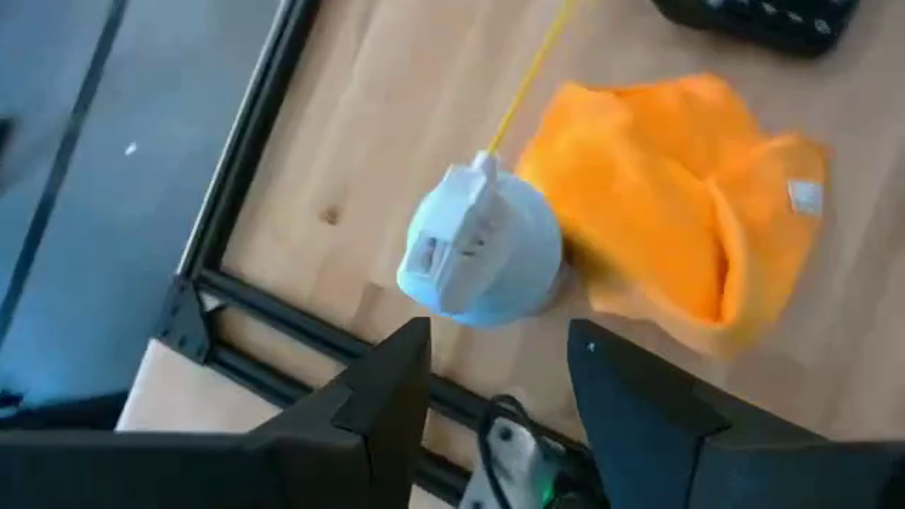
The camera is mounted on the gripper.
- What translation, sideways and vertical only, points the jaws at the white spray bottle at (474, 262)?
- left: 0.4 centimeters, then up: 0.2 centimeters
